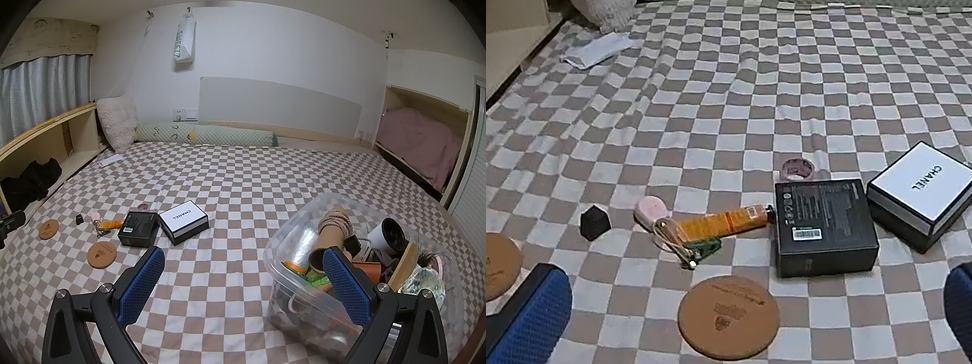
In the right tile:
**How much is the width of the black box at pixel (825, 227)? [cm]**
Roughly 10.3 cm

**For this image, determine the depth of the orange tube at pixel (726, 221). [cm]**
Roughly 50.0 cm

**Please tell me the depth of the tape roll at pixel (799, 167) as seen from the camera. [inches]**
Roughly 21.9 in

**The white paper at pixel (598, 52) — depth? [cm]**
Roughly 81.7 cm

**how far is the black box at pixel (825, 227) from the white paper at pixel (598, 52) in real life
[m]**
Roughly 0.582 m

